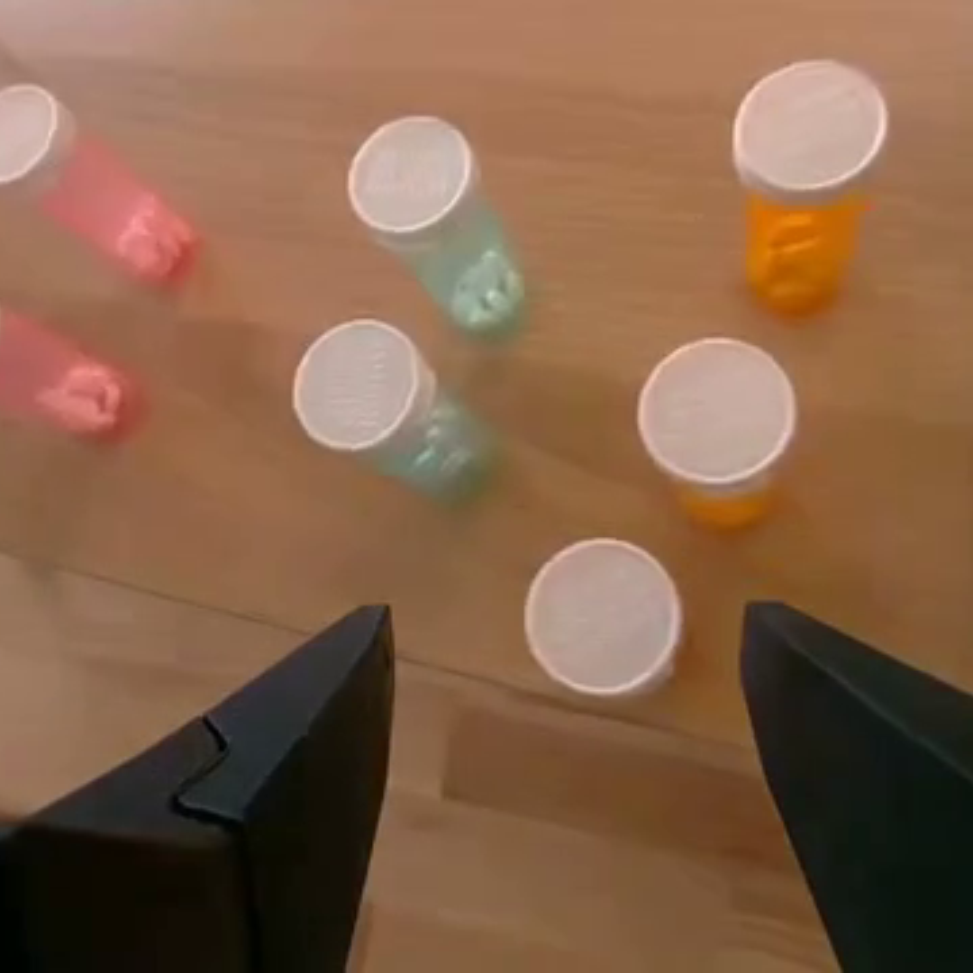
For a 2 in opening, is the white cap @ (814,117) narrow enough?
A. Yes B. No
A.
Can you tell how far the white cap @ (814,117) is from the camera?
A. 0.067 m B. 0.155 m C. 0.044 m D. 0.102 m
B.
